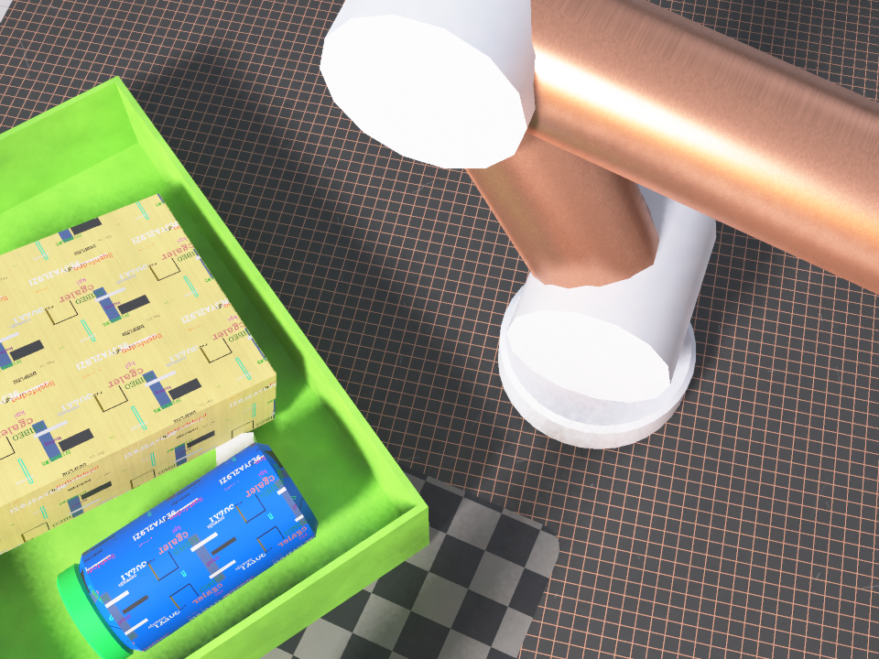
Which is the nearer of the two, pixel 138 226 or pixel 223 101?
pixel 138 226

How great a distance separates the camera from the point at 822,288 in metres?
0.84

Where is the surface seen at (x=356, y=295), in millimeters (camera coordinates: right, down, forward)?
(-61, -25, 840)

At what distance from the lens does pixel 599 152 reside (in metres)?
0.53

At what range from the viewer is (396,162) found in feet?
2.94

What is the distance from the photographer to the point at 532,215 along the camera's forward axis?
613mm

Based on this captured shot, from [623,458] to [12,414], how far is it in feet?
1.29

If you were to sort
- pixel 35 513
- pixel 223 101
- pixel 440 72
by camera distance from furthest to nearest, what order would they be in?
1. pixel 223 101
2. pixel 35 513
3. pixel 440 72

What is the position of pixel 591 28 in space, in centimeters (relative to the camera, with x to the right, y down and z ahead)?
(6.7, -13.3, 51.0)

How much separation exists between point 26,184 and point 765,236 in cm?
57.1

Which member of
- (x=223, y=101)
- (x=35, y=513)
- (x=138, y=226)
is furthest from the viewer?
(x=223, y=101)

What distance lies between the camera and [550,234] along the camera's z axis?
24.58 inches

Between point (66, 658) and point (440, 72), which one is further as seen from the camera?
point (66, 658)

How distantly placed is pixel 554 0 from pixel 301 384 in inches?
14.72

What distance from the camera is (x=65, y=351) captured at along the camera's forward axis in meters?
0.72

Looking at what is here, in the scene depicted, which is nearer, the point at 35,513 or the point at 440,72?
the point at 440,72

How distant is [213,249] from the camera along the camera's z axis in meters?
0.85

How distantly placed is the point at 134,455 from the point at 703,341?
400mm

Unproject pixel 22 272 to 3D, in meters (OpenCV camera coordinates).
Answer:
(-0.269, -0.037, 0.744)

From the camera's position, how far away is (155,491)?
2.517 ft

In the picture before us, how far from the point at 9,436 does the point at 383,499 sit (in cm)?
23.8

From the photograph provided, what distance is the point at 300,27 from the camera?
959mm

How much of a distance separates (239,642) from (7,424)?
0.19 metres
